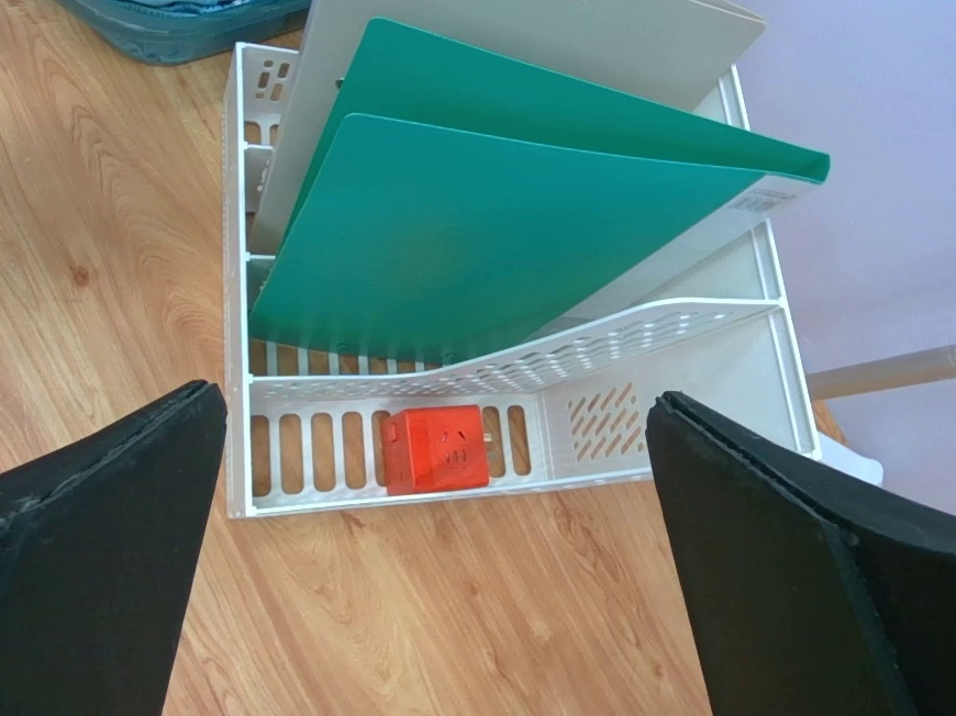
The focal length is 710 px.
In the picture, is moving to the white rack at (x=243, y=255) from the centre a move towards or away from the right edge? Away from
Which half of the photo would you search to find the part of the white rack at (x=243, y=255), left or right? Left
